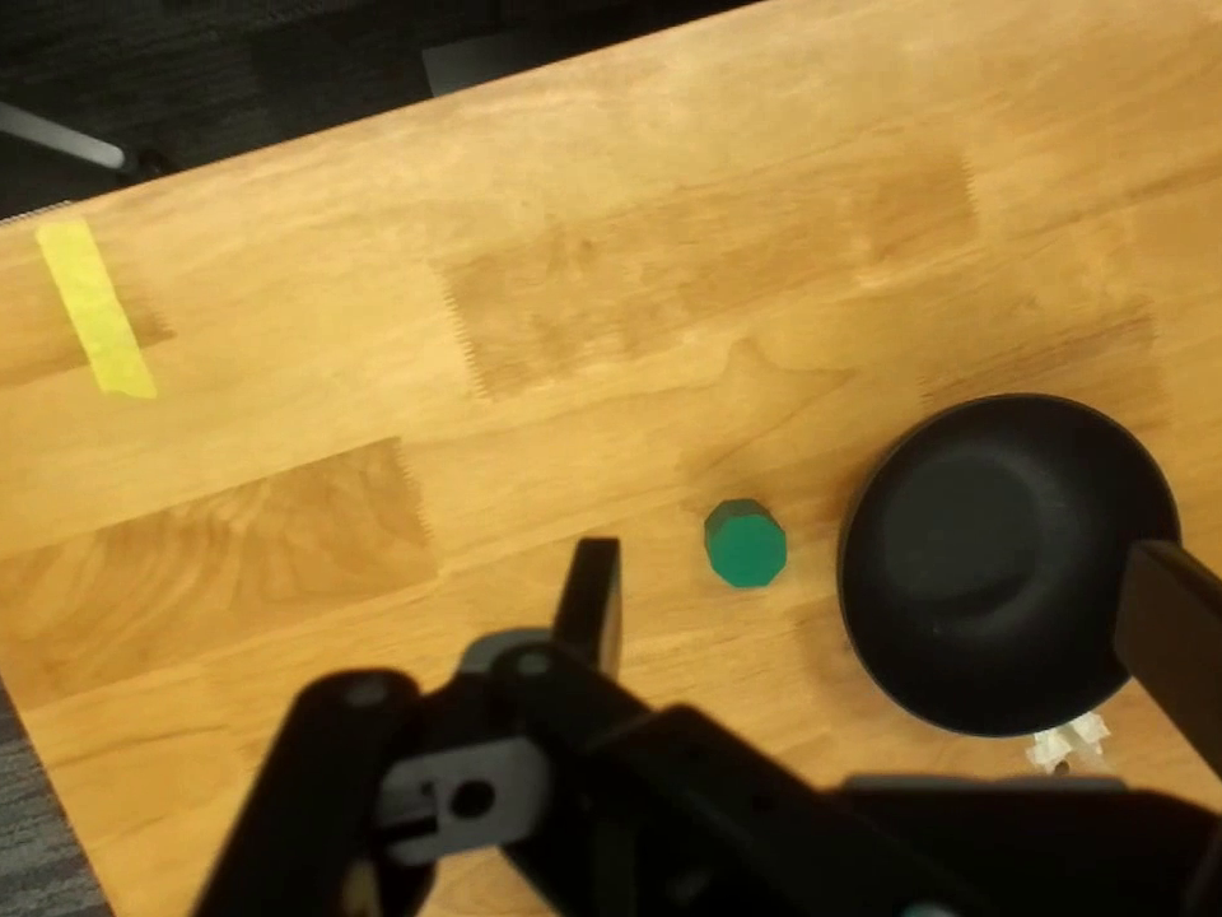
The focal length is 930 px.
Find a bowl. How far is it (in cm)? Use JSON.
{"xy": [1003, 561], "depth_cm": 51.2}
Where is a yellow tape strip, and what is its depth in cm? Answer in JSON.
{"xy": [97, 310], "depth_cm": 46.2}
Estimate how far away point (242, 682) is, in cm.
50.3
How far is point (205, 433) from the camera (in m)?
0.478
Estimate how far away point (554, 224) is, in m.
0.469
